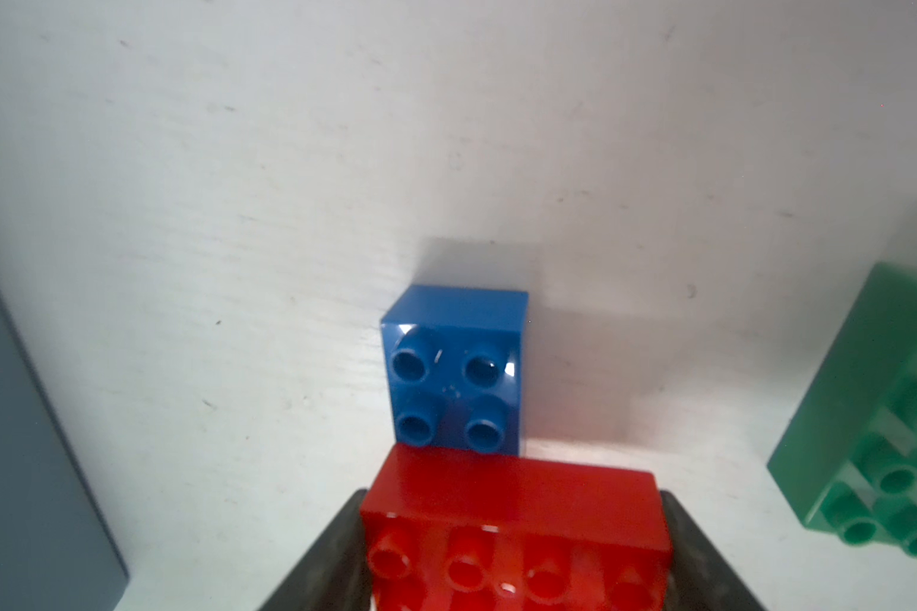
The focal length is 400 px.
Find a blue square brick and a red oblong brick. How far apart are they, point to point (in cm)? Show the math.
Blue square brick: pixel (457, 374), depth ≈ 8.8 cm
Red oblong brick: pixel (517, 560), depth ≈ 7.9 cm
Difference across the image ≈ 3.5 cm
Depth difference = 8.8 - 7.9 = 0.9 cm
Straight-line distance = sqrt(difference across the image^2 + depth difference^2) = sqrt(3.5^2 + 0.9^2) = 3.6 cm
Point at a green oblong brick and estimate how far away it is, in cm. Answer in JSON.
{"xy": [898, 425], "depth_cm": 9.1}
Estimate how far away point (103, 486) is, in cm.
14.1
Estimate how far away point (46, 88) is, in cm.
8.9
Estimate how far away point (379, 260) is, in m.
0.10
